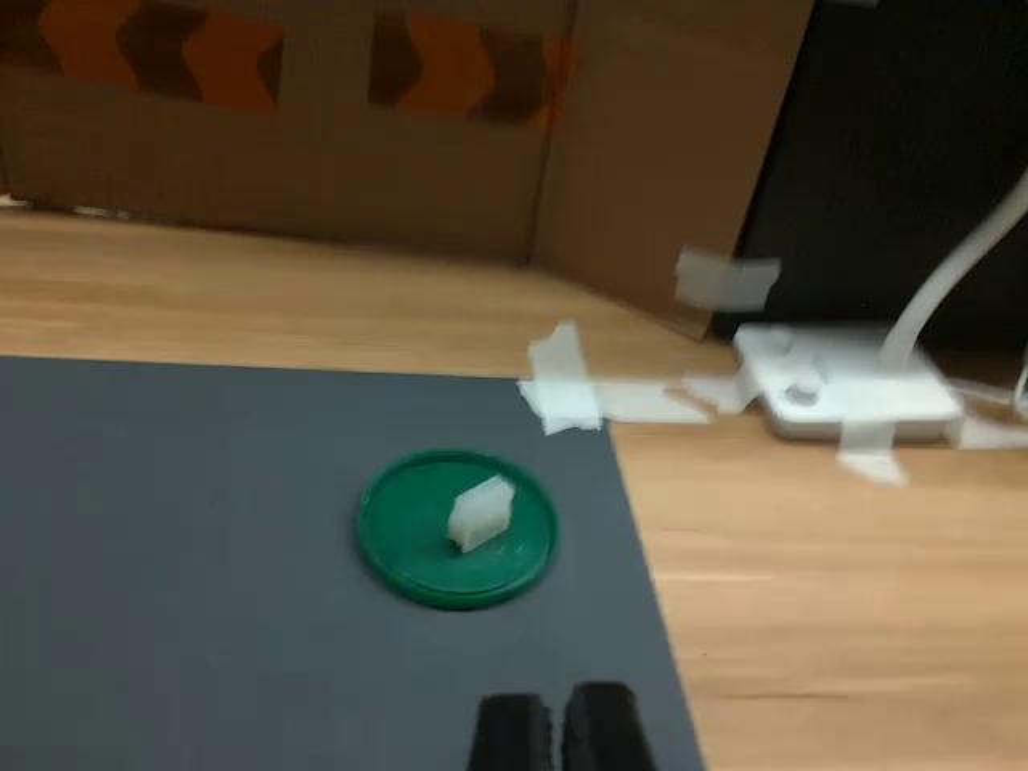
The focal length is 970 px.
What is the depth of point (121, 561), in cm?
38.0
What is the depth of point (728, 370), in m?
0.549
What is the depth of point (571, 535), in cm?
42.7
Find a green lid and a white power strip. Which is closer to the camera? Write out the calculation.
Green lid: at (410, 527), depth ≈ 41.2 cm
White power strip: at (844, 383), depth ≈ 52.4 cm
Comparison: 41.2 < 52.4
Answer: green lid
